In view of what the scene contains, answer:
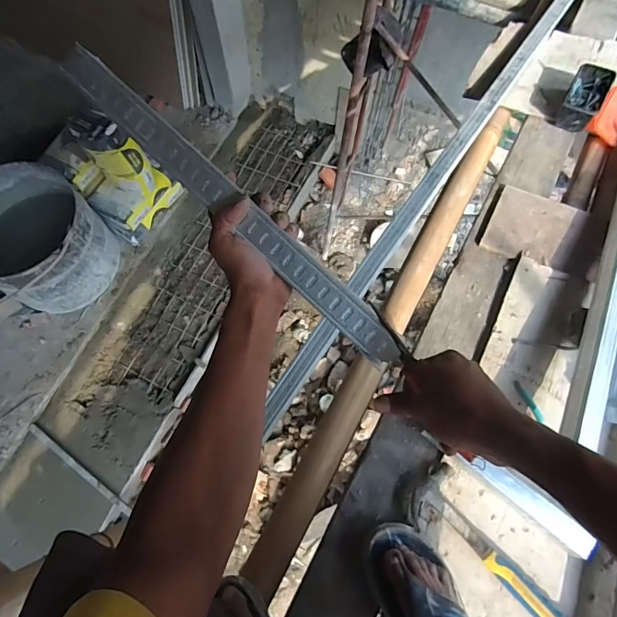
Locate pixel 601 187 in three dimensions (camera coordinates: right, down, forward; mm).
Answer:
(656, -269, 960)

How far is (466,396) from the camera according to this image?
1.048 ft

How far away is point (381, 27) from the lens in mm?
1531

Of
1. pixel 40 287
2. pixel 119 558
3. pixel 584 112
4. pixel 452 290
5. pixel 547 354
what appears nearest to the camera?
pixel 119 558

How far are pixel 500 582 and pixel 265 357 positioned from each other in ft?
1.731

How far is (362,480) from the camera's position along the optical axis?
67.8 cm

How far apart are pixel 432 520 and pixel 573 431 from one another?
0.823 feet

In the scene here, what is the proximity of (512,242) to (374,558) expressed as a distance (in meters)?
0.662

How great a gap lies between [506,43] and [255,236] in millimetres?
1139

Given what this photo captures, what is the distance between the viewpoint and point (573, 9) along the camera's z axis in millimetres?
1258

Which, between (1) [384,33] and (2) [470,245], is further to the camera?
(1) [384,33]

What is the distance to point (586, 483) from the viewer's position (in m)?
0.266

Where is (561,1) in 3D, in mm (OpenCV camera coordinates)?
(678, -824, 1167)

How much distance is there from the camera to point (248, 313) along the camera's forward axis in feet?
1.264

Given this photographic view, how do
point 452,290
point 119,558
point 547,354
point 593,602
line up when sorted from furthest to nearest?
point 452,290
point 547,354
point 593,602
point 119,558

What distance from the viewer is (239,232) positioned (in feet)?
1.313

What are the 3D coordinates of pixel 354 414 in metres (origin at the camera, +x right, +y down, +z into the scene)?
(0.081, 0.195, 0.734)

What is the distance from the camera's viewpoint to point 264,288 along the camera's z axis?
0.391m

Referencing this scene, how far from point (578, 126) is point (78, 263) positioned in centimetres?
256.3

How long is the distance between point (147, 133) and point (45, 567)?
414 millimetres

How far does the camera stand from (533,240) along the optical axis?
0.869 metres

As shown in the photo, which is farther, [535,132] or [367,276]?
[535,132]

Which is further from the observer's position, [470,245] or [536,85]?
[536,85]
